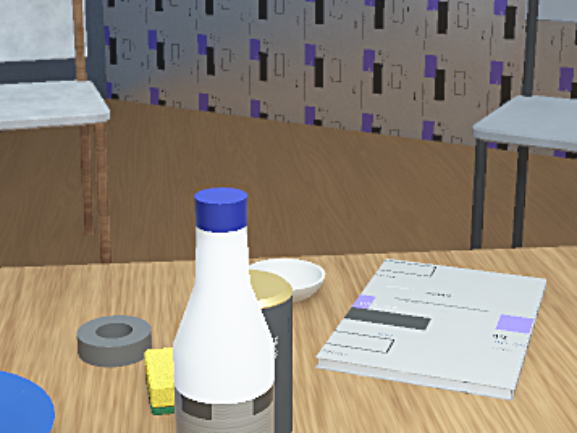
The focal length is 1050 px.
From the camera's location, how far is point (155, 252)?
9.676 feet

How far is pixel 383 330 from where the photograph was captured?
0.944m

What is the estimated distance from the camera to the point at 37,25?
285.5 centimetres

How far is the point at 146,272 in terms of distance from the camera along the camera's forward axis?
3.605 ft

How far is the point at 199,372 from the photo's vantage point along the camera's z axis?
604 millimetres

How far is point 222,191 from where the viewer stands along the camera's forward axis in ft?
1.985

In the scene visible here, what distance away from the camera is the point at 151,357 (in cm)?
85.9

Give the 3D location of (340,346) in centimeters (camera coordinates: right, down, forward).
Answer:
(4.5, 11.2, 91.4)

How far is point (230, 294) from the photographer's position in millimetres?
601

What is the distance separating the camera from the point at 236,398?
0.608 metres

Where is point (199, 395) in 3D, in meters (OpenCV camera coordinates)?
(-0.051, 0.103, 0.609)
